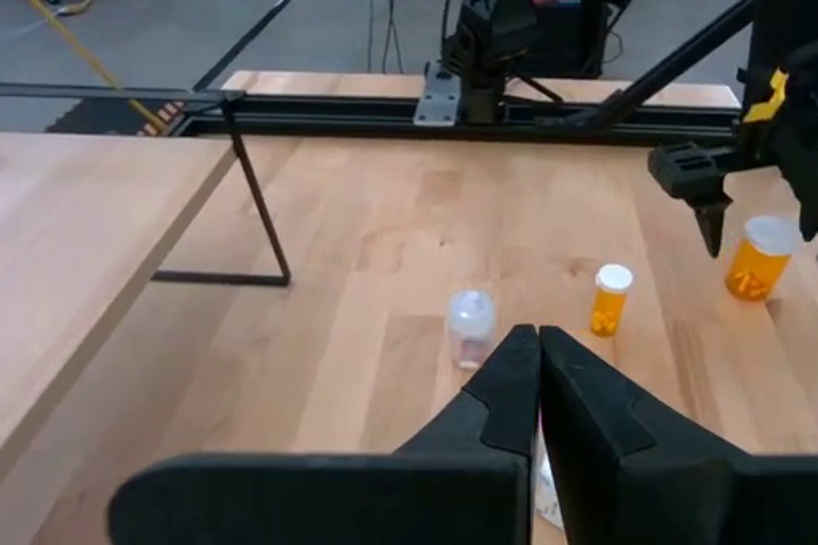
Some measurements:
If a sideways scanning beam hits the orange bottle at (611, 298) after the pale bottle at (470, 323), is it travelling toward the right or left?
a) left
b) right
b
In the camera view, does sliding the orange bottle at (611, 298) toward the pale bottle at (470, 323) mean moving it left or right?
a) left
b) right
a
